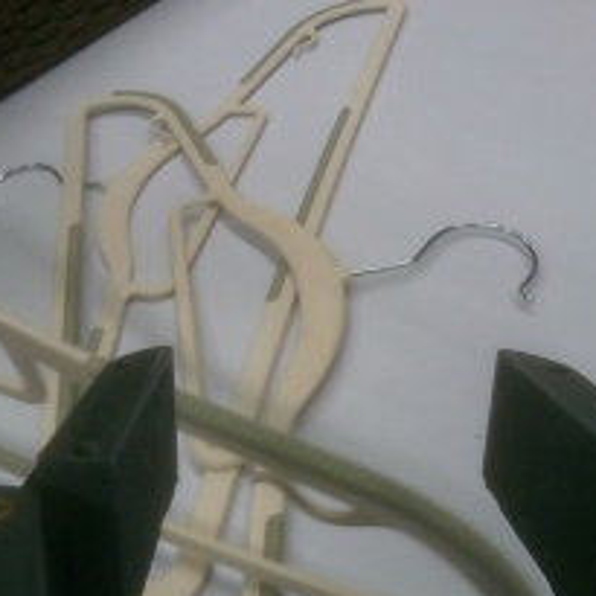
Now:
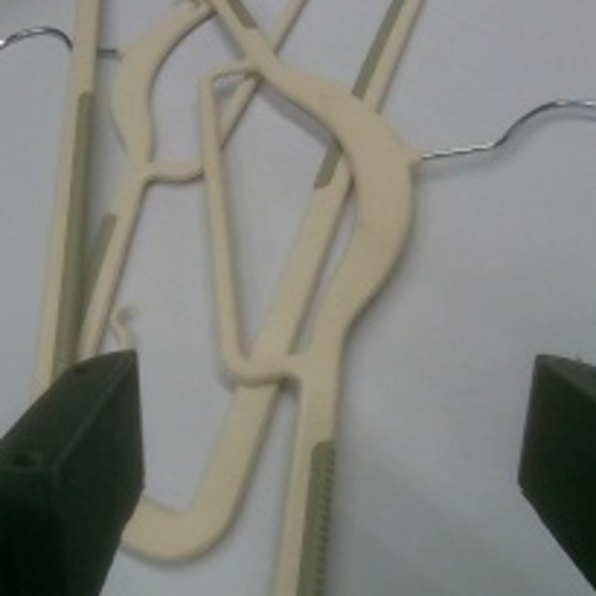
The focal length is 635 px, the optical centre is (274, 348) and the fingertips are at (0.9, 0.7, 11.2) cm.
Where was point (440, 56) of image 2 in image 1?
[367, 186]
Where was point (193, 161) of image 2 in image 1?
[166, 280]
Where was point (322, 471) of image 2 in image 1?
[274, 539]
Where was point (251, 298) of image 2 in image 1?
[216, 396]
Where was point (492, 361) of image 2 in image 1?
[412, 442]
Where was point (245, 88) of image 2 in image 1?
[208, 217]
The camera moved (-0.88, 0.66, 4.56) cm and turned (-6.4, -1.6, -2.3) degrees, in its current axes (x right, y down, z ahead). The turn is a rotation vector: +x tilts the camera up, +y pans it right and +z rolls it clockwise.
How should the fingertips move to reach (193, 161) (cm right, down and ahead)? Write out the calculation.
Same point in image 1: (166, 280)
Lens distortion: small
Without the rotation = (166, 280) rotated by (6.4, 1.6, 2.3) degrees = (187, 204)
Parallax in y = 204 - 161 = 43 px
Pixels from centre = 204 - 348 = -144 px
Depth = (focal length × move down - pixels from centre × move ahead) / parallax = (635 × 0.66 - (-144) × 4.56) / 43 = (419.1 - (-656.64)) / 43 = 1075.74 / 43 = 25.0 cm
Right of the camera = (x - centre x) × depth / focal length = (193 - 274) × 25.0 / 635 = -3.2 cm
Down from the camera = (y - centre y) × depth / focal length = (161 - 348) × 25.0 / 635 = -7.4 cm
From the fingertips = (right, down, depth) - fingertips = (-3.2, -7.4, 25.0) - (0.9, 0.7, 11.2) = (-4.1, -8.1, 13.8) cm
Between the fingers? no
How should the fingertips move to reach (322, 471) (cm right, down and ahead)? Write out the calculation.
Same point in image 1: (274, 539)
Lens distortion: small
Without the rotation = (274, 539) rotated by (6.4, 1.6, 2.3) degrees = (285, 464)
Parallax in x = 285 - 322 = -37 px
Pixels from centre = 285 - 274 = 11 px
Depth = (focal length × move right - pixels from centre × move ahead) / parallax = (635 × (-0.88) - 11 × 4.56) / (-37) = (-558.8 - 50.16) / (-37) = -608.96 / (-37) = 16.5 cm
Right of the camera = (x - centre x) × depth / focal length = (322 - 274) × 16.5 / 635 = 1.2 cm
Down from the camera = (y - centre y) × depth / focal length = (471 - 348) × 16.5 / 635 = 3.2 cm
From the fingertips = (right, down, depth) - fingertips = (1.2, 3.2, 16.5) - (0.9, 0.7, 11.2) = (0.3, 2.5, 5.3) cm
Between the fingers? no
